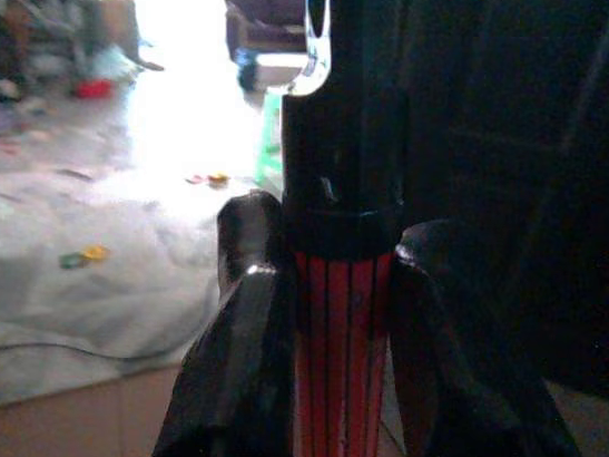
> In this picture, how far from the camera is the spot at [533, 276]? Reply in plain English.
100.0 cm or so.
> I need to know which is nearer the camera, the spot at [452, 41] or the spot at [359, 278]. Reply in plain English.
The spot at [359, 278], I think.
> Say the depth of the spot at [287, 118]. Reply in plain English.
The spot at [287, 118] sits about 8.0 cm away.
